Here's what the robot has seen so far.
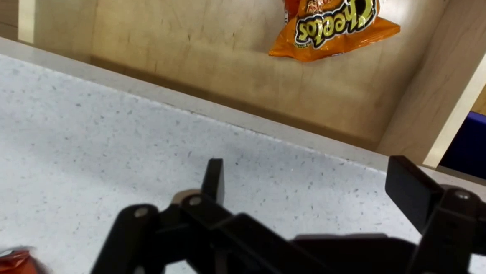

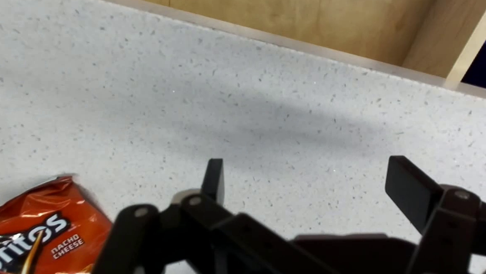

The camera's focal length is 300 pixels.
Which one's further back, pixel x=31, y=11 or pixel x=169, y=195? pixel x=169, y=195
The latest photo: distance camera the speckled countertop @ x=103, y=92 approximately 22.6 cm
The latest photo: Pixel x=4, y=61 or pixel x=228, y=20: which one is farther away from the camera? pixel x=228, y=20
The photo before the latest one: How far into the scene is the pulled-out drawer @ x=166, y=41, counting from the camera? approximately 33.2 cm
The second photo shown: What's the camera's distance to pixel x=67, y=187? approximately 26.1 cm
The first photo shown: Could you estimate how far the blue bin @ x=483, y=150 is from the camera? approximately 56.1 cm
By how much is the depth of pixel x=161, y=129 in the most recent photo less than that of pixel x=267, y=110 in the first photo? 11.2 cm
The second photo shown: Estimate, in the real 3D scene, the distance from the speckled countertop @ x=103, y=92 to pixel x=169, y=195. approximately 10.1 cm
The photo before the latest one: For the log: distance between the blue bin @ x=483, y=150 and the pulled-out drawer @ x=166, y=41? approximately 59.3 cm
